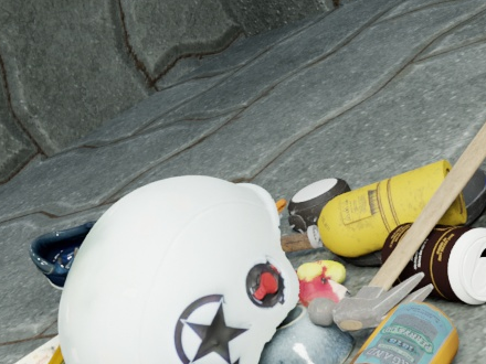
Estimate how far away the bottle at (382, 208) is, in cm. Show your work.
Endpoints: (323, 246), (460, 202)
Physical size ≈ 15.3 cm
Apparent size = √((460 - 323)² + (246 - 202)²) = 144 px
Focal length ≈ 1010 px
Distance from the camera = focal length · physical size / apparent size = 1010 · 15.3 / 144 = 107.3 cm
